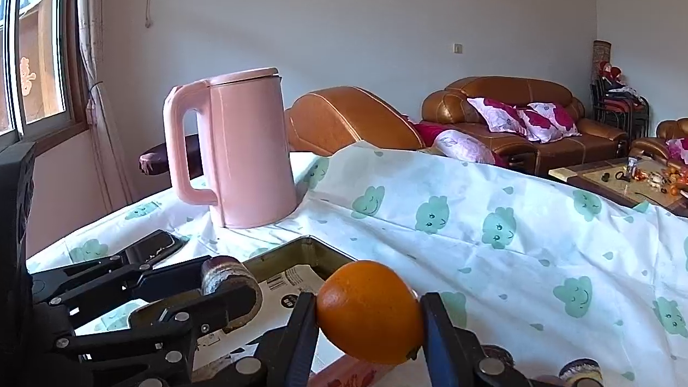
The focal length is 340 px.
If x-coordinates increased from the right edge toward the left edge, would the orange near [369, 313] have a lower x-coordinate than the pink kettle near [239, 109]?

yes

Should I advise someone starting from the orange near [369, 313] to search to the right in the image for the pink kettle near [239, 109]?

no

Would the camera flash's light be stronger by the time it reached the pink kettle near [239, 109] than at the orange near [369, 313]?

no

